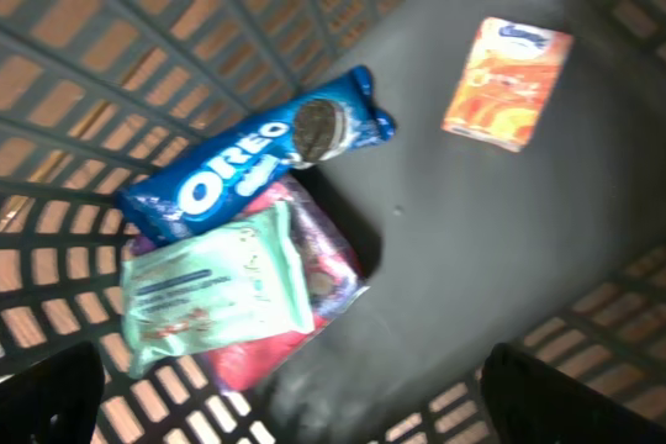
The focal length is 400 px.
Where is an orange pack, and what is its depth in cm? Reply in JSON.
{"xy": [518, 53], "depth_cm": 25.6}
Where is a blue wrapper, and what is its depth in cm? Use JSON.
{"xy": [193, 196], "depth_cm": 25.4}
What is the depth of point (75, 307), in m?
0.242
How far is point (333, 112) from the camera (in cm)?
27.3
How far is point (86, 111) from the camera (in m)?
0.192
